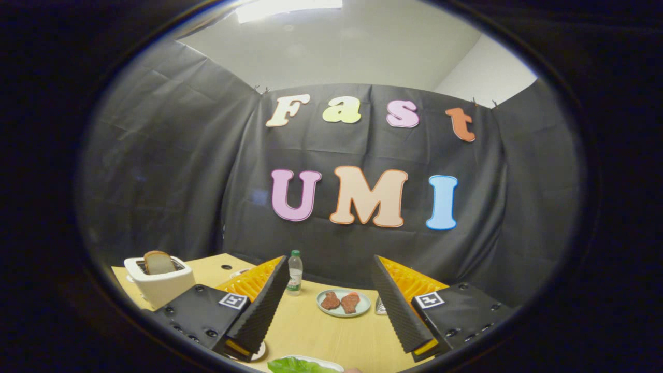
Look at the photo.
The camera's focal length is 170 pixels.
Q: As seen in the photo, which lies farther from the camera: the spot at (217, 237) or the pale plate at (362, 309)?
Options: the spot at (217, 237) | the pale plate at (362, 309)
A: the spot at (217, 237)
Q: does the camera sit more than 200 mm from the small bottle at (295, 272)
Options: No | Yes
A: Yes
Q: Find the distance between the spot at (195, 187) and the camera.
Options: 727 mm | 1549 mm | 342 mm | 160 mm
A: 727 mm
